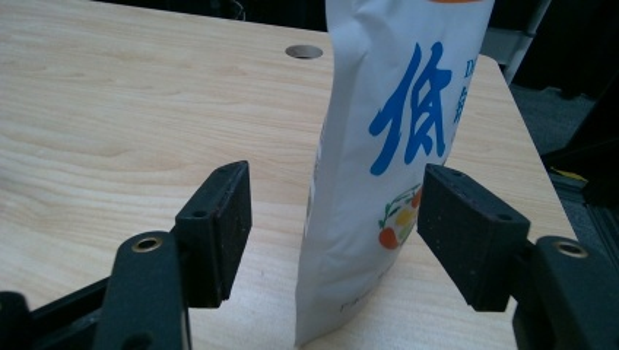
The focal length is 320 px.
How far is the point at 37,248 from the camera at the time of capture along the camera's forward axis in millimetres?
181

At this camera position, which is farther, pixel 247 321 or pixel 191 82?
pixel 191 82

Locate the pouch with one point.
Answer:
[387, 146]

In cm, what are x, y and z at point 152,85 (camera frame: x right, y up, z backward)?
(-16.4, 9.4, -33.0)

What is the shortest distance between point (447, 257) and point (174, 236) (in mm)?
69

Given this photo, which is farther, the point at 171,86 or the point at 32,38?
the point at 32,38

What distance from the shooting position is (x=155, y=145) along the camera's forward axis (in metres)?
0.255

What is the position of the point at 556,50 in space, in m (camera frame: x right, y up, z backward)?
(1.123, 0.565, -1.426)

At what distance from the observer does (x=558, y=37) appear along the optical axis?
4.563 ft

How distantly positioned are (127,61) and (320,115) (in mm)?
247

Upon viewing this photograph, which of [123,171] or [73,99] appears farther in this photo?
[73,99]

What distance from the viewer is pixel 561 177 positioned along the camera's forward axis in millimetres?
1171

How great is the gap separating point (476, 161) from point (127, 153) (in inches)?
10.95

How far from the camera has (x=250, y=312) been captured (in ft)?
0.522

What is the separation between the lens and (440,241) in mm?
88

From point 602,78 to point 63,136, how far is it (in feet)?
6.705

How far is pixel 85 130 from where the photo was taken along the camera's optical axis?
0.267m

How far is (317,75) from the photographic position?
0.362 meters
